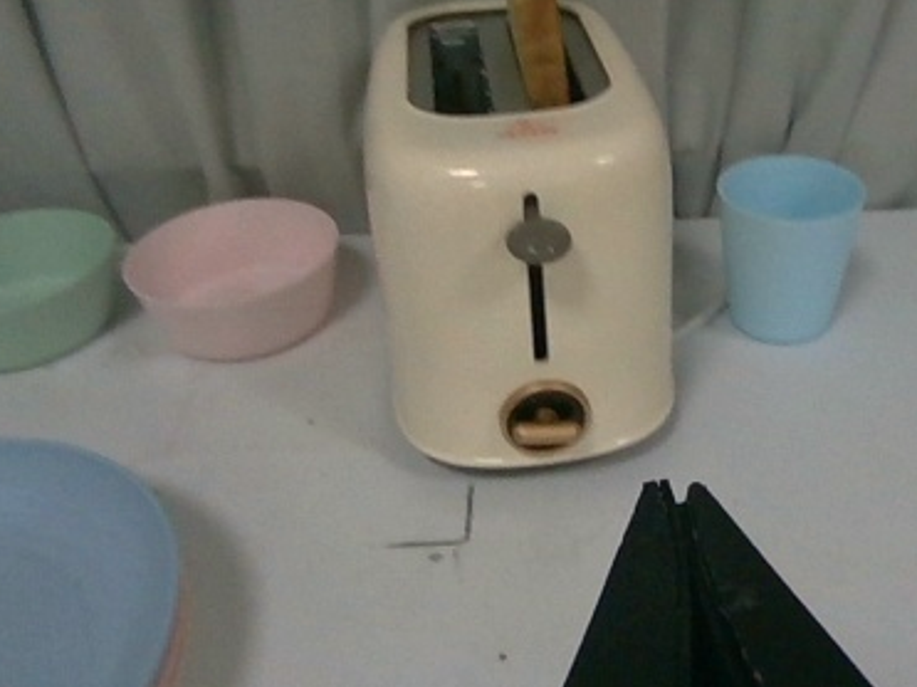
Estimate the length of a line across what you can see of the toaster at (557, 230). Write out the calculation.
Physical size ≈ 12.3 cm
Edge pixels: (374, 242), (670, 224)
Size in pixels = √((670 - 374)² + (242 - 224)²) = 297 px
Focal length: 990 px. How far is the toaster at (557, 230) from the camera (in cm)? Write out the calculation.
Depth = focal length · physical size / size in pixels = 990 · 12.3 / 297 = 41.0 cm
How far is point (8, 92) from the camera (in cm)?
56.9
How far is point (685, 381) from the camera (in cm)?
51.4
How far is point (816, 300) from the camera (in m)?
0.52
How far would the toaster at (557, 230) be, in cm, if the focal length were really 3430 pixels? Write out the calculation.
Depth = focal length · physical size / size in pixels = 3430 · 12.3 / 297 = 142.1 cm
